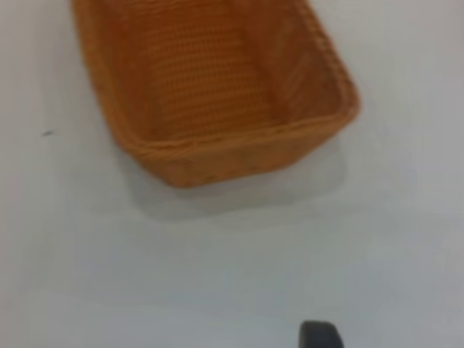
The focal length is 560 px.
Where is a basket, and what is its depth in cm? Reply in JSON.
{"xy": [219, 88], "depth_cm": 56.9}
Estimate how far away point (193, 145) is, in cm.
40.7
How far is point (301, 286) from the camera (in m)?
0.472
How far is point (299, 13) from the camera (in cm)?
49.2
